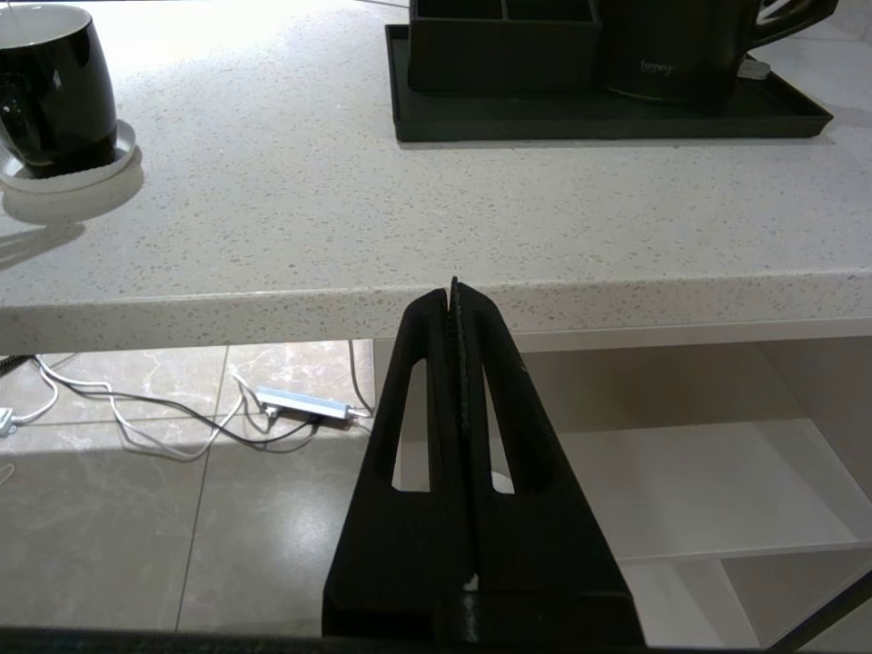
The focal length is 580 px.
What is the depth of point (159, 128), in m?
0.47
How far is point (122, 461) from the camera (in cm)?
118.7
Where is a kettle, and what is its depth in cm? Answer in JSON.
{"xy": [676, 44], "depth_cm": 47.1}
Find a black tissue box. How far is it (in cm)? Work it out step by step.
Pixel: (494, 46)
Endpoints: (411, 46), (596, 46)
Size in pixels = 596 - 411 = 185 px
Physical size: about 15.7 cm
Depth = focal length * physical size / size in pixels = 580 * 15.7 / 185 = 49.2 cm
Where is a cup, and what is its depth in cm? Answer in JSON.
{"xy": [25, 57], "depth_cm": 34.1}
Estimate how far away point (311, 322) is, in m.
0.33
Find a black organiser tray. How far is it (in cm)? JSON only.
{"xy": [768, 112], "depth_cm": 48.6}
